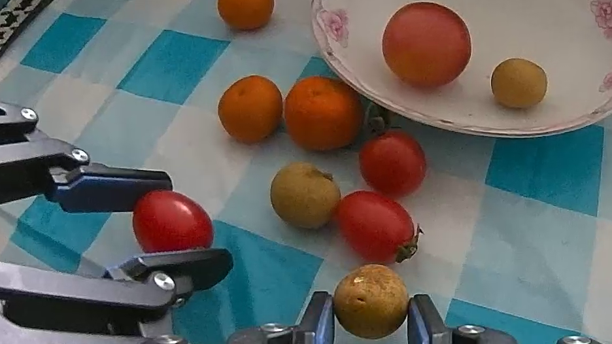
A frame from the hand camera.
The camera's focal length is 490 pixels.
For a person facing the camera, which one is on their left, the small red tomato seen at [170, 221] or the red fruit seen at [391, 161]?
=> the red fruit
If someone meant to list the red fruit seen at [391, 161] and the small red tomato seen at [170, 221] from right to left but mistakenly went left to right, which would they name first, the red fruit seen at [391, 161] or the small red tomato seen at [170, 221]?
=> the small red tomato
